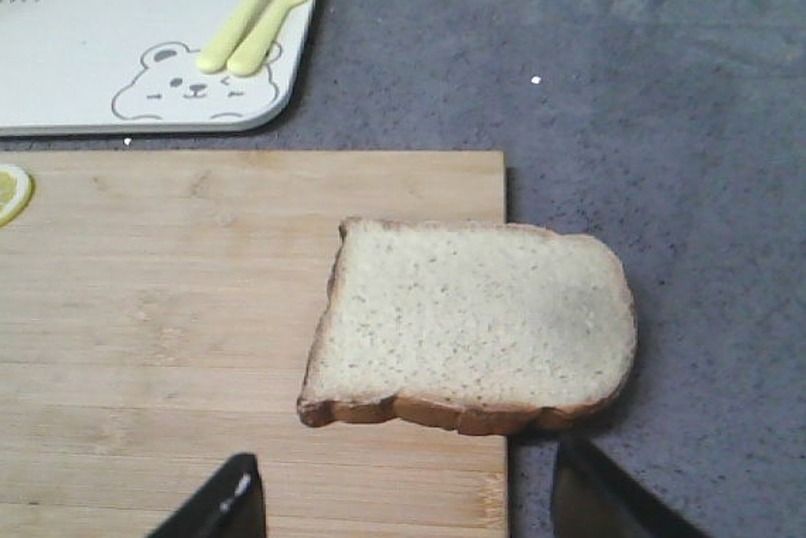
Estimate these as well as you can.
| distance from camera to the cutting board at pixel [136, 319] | 35 cm |
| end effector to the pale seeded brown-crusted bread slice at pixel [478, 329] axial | 19 cm |
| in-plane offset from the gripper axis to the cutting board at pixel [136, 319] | left 14 cm and down 6 cm |
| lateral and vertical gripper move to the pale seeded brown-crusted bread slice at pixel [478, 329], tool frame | right 3 cm and down 5 cm |
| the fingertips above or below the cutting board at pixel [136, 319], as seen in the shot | below |
